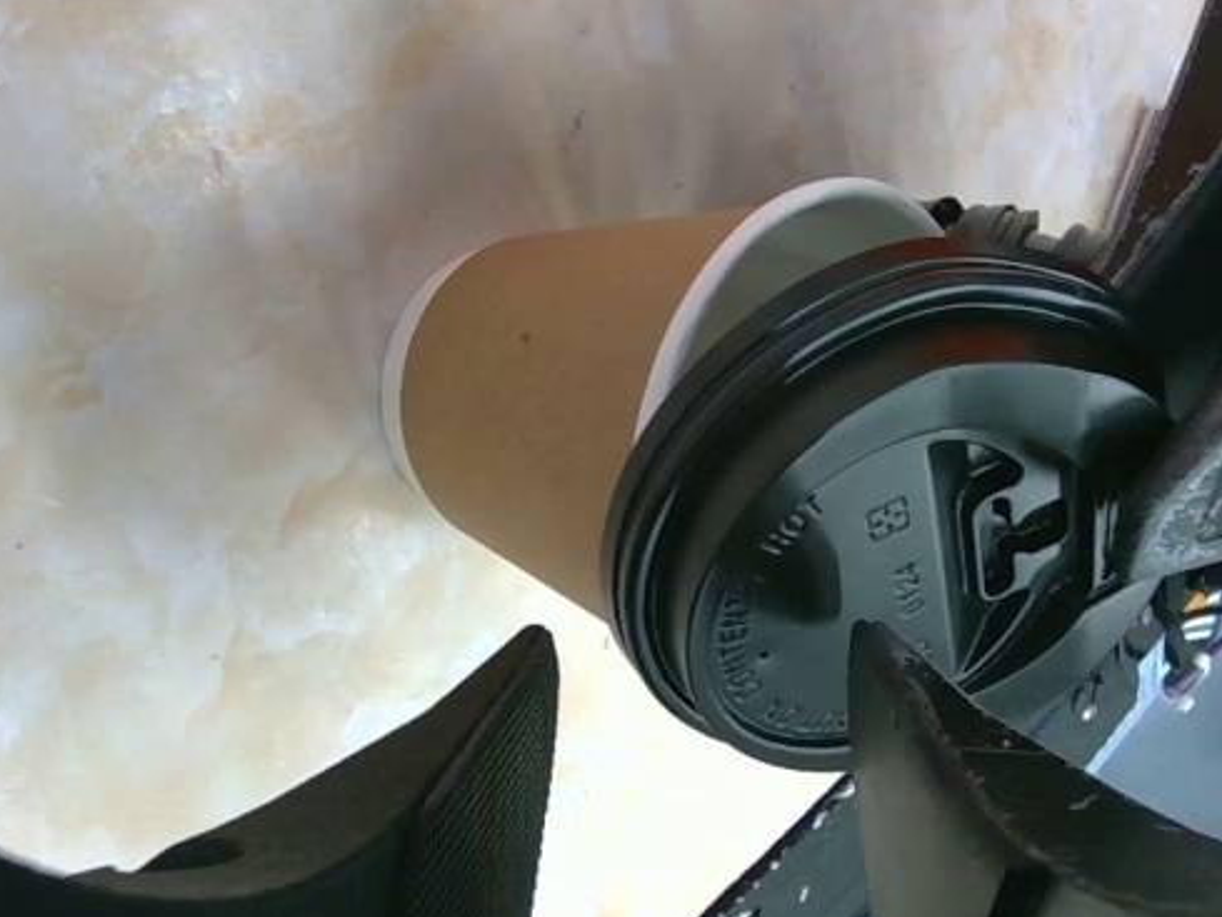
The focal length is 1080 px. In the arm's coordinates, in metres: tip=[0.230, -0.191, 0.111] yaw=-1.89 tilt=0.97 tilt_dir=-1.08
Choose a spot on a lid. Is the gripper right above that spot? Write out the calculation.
Lid: at (885, 446)
Going straight down, the gripper lands at: (702, 649)
Error right in the picture: about 0.016 m
Error up in the picture: about 0.029 m
Picture right, in the arm's axes = (cos(yaw), sin(yaw)) = (cos(-1.89), sin(-1.89)) = (-0.314, -0.949)
Picture up, in the arm's axes = (-sin(yaw), cos(yaw)) = (0.949, -0.314)
Move = error right * picture right + error up * picture up = 0.016 * (-0.314, -0.949) + 0.029 * (0.949, -0.314) = (0.022, -0.024) m
Target = tip + move = (0.230, -0.191) + (0.022, -0.024) = (0.252, -0.215) m
Length of the move = sqrt(0.022^2 + (-0.024)^2) = 0.033 m
Lined up (within 0.02 m)? 0.033 >= 0.02, so no
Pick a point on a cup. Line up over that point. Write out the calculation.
Cup: at (556, 328)
Going straight down, the gripper lands at: (702, 649)
Error right in the picture: about 0.007 m (measured in the arm's xy plane; from this camera angle, the point appears left of the landing spot)
Error up in the picture: about 0.041 m
Picture right, in the arm's axes = (cos(yaw), sin(yaw)) = (cos(-1.89), sin(-1.89)) = (-0.314, -0.949)
Picture up, in the arm's axes = (-sin(yaw), cos(yaw)) = (0.949, -0.314)
Move = error right * picture right + error up * picture up = 0.007 * (-0.314, -0.949) + 0.041 * (0.949, -0.314) = (0.037, -0.020) m
Target = tip + move = (0.230, -0.191) + (0.037, -0.020) = (0.267, -0.211) m
Length of the move = sqrt(0.037^2 + (-0.020)^2) = 0.042 m
Lined up before moving (within 0.02 m)? 0.042 >= 0.02, so no
